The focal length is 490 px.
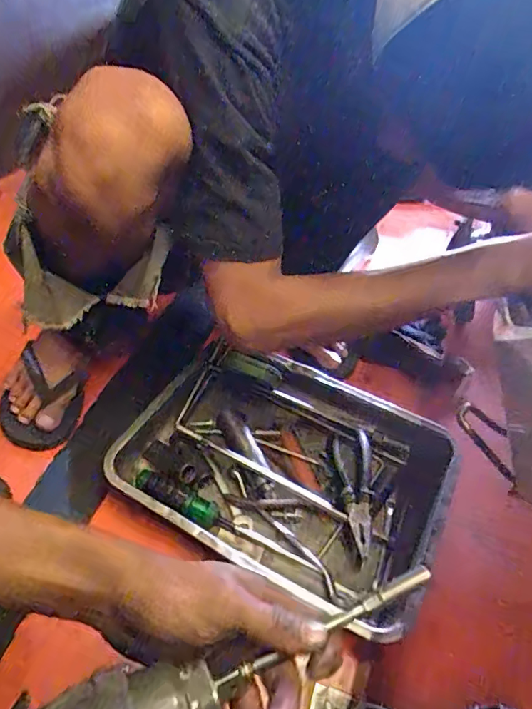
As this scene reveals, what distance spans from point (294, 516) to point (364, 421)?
0.171 metres

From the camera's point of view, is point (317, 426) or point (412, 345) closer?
point (317, 426)

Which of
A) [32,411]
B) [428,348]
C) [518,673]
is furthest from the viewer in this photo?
[428,348]

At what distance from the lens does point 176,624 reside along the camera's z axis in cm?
26.6

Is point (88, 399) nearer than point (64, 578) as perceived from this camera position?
No

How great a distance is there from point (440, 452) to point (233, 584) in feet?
1.469

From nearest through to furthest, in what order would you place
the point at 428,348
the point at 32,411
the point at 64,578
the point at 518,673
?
1. the point at 64,578
2. the point at 518,673
3. the point at 32,411
4. the point at 428,348

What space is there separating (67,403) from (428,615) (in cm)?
55.6

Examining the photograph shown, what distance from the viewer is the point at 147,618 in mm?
273

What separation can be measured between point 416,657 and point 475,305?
0.513 m

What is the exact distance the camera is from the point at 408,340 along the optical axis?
0.823m

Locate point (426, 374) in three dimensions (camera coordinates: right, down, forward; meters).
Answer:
(0.271, 0.033, 0.824)

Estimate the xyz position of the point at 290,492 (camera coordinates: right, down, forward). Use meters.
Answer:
(0.031, 0.172, 0.605)

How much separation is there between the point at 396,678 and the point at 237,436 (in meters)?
0.353

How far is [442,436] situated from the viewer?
65.4 cm

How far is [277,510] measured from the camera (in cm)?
60.2

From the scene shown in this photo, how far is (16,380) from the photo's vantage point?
0.683 m

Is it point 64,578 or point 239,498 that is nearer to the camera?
point 64,578

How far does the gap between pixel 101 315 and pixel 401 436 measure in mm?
485

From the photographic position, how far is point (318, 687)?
0.490 m

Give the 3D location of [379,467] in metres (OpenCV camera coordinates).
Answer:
(0.155, 0.155, 0.667)

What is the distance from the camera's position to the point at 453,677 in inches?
22.93

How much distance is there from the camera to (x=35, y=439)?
65.0 centimetres
